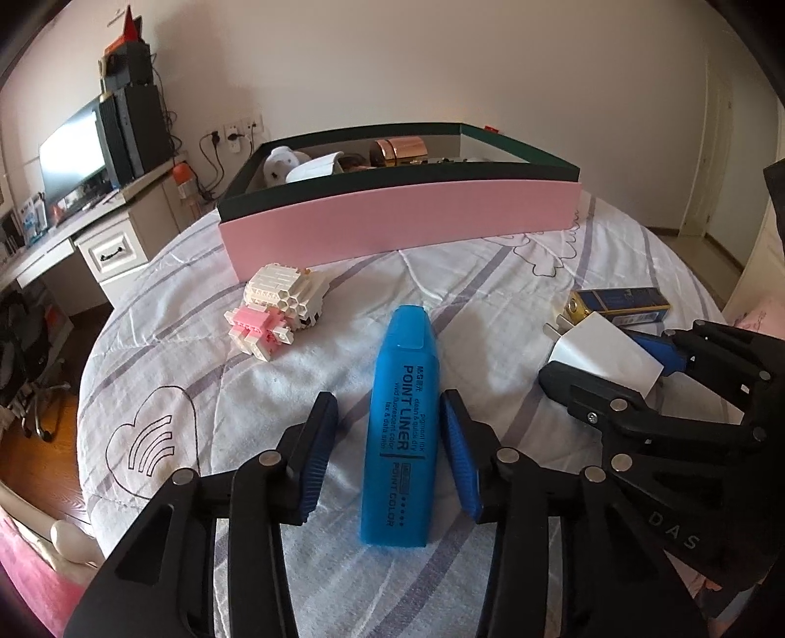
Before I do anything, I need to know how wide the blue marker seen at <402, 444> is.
0.024 m.
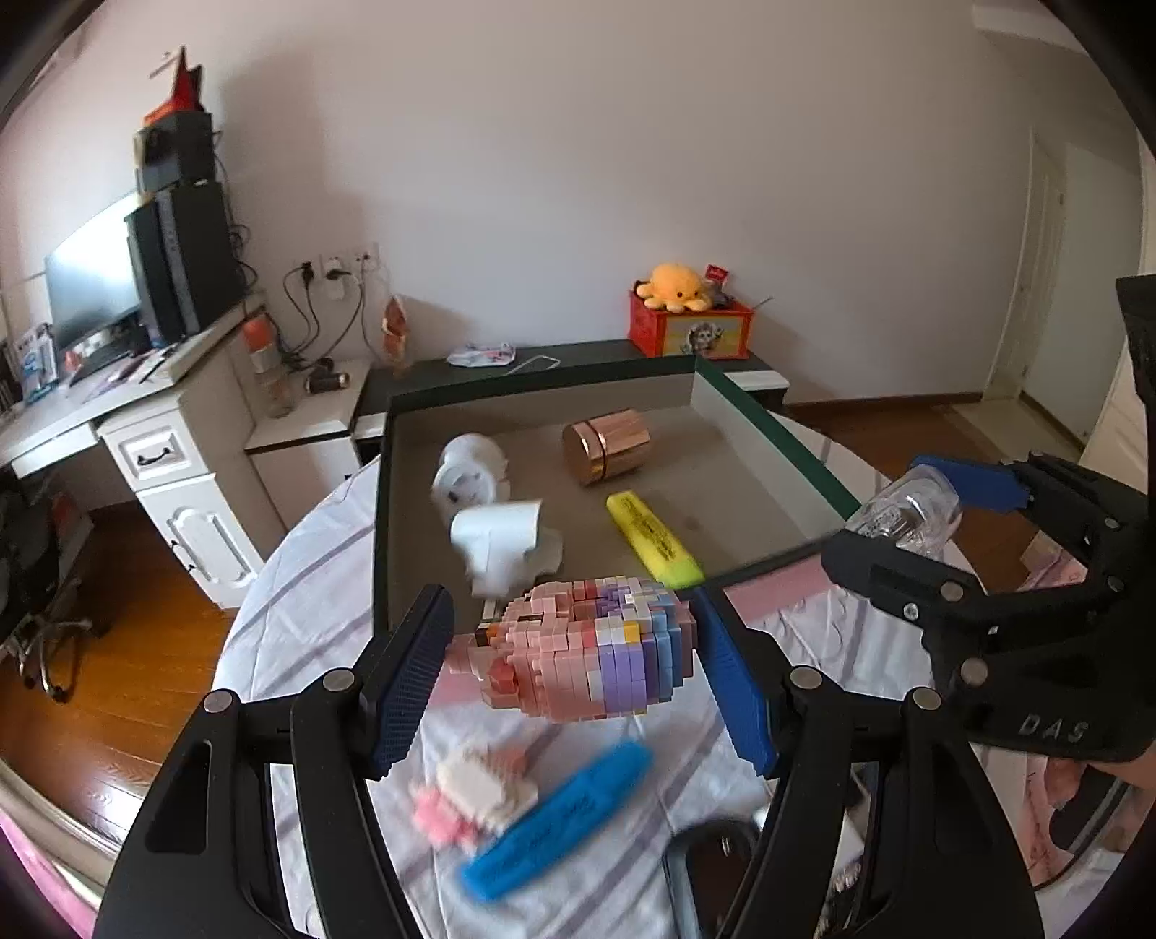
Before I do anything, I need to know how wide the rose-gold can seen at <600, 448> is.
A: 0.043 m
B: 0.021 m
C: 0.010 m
A: 0.043 m
